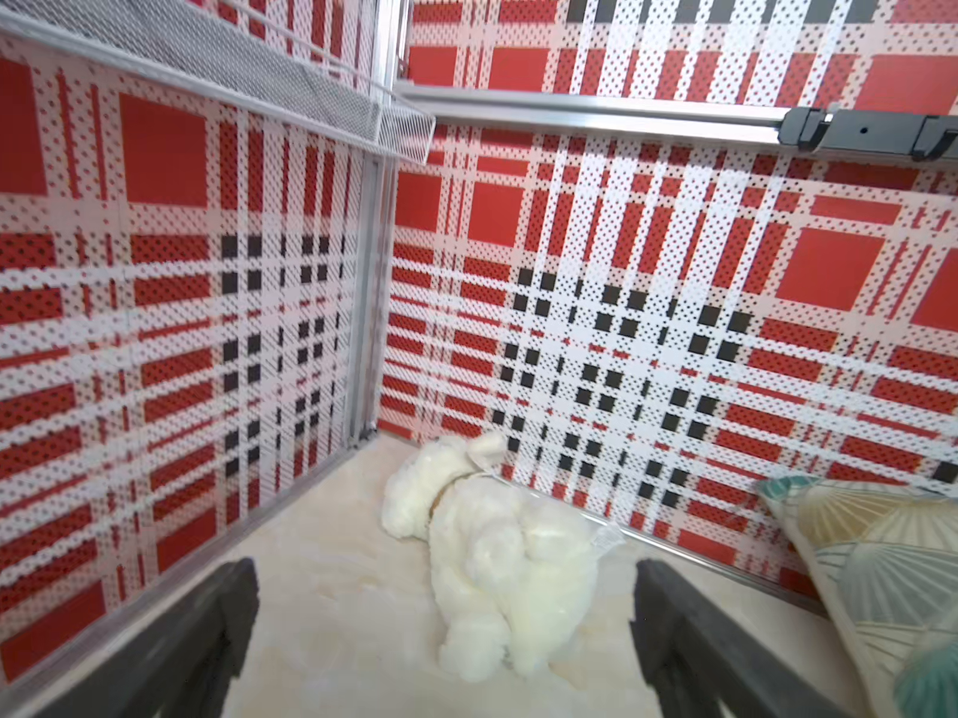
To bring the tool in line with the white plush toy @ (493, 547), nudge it right.
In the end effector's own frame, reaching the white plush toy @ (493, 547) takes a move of 4.0 cm right, 16.9 cm down and 14.7 cm forward.
